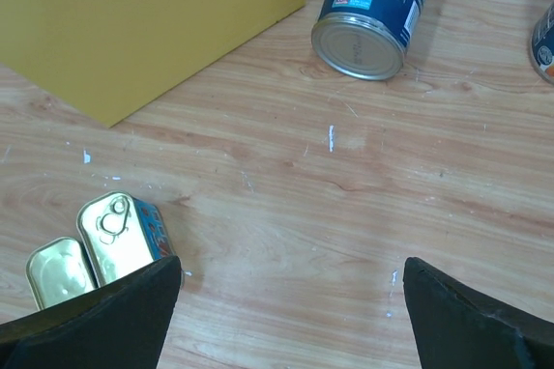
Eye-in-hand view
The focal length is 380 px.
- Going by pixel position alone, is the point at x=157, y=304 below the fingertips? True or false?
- true
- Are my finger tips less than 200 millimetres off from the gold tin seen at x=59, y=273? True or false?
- false
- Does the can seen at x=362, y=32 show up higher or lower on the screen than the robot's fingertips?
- higher
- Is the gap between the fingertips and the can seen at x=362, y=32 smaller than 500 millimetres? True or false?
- true
